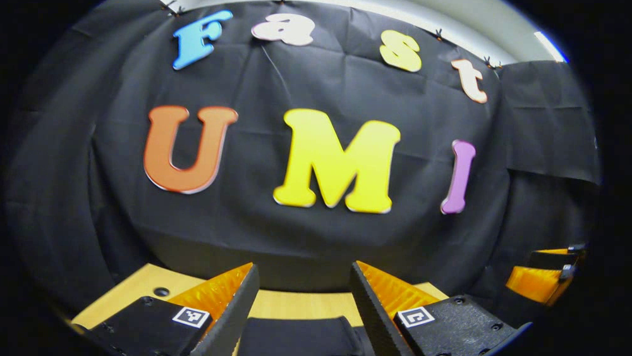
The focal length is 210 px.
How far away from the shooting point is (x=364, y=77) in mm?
546

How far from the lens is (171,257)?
47.3cm

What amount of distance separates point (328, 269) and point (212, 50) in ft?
2.913

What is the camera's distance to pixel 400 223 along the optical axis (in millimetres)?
552

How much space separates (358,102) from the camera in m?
0.533

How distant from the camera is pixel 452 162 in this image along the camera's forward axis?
59.0cm

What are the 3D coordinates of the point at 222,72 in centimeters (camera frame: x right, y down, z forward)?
(-28.5, -37.6, 50.0)

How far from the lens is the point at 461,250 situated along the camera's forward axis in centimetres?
57.0

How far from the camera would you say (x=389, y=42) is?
1.860 ft

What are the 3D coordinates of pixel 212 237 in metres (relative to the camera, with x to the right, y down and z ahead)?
(-0.285, 0.185, 0.484)

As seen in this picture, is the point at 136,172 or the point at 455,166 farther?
the point at 455,166

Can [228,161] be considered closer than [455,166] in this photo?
Yes

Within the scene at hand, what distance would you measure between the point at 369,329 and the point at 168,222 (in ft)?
1.980

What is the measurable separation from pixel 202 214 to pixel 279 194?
22.5 centimetres

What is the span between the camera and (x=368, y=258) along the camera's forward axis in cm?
55.3

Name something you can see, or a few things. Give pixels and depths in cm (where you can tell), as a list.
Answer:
- wooden table (292, 304): 47.0 cm
- jeans (301, 346)

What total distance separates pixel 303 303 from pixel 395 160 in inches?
21.42
